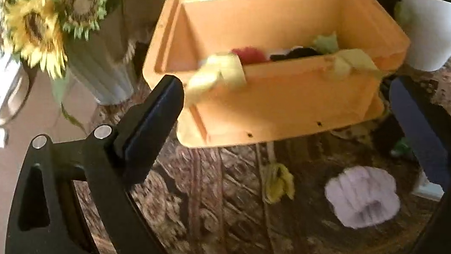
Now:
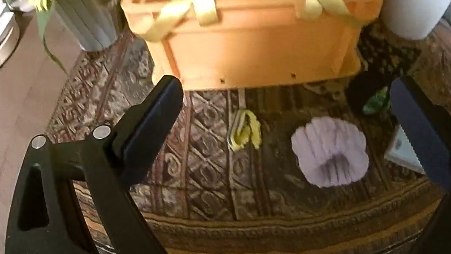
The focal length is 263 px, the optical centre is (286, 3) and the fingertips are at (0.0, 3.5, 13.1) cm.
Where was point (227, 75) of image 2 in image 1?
[254, 129]
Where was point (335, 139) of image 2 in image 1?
[369, 189]
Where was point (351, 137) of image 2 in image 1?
[383, 183]
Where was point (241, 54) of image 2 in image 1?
[268, 110]
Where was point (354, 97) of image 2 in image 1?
[381, 143]
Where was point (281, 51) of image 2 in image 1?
[307, 103]
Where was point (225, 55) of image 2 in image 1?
[252, 112]
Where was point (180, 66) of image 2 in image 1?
[207, 125]
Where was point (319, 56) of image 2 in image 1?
[343, 104]
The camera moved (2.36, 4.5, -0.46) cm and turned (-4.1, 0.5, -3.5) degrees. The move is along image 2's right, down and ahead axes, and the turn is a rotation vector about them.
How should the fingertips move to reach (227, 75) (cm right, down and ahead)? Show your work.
Match in image 1: (254, 129)
Lens distortion: too large to triangulate
Depth ≈ 33.3 cm
Right of the camera ≈ -7.8 cm
Down from the camera ≈ 9.5 cm
Offset = (right, down, depth) - fingertips = (-7.8, 9.5, 33.3) - (0.0, 3.5, 13.1) = (-7.8, 6.0, 20.2) cm
Would closing now pinch that exact spot? no
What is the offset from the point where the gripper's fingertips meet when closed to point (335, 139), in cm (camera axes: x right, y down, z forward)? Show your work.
Match in image 1: (369, 189)
Lens distortion: too large to triangulate
Depth ≈ 21.7 cm
Right of the camera ≈ 4.5 cm
Down from the camera ≈ 12.6 cm
Offset = (right, down, depth) - fingertips = (4.5, 12.6, 21.7) - (0.0, 3.5, 13.1) = (4.5, 9.1, 8.6) cm
Would closing now pinch that exact spot? no
